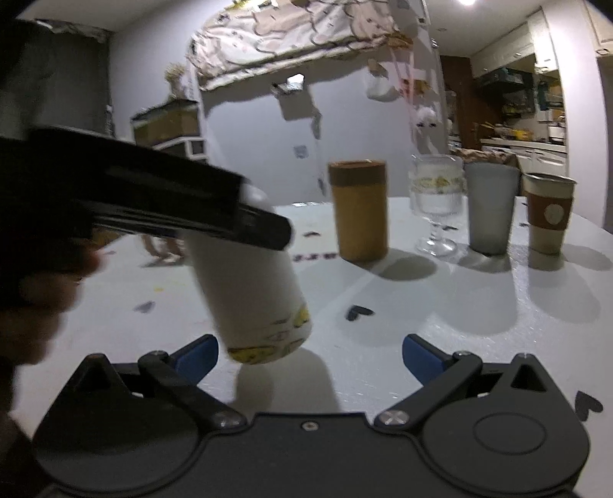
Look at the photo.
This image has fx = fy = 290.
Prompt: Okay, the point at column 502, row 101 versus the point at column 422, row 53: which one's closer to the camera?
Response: The point at column 422, row 53

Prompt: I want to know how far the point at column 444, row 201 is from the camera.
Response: 30.5 cm

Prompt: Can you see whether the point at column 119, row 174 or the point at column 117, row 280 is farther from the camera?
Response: The point at column 117, row 280

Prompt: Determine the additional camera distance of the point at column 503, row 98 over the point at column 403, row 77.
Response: 140.4 cm

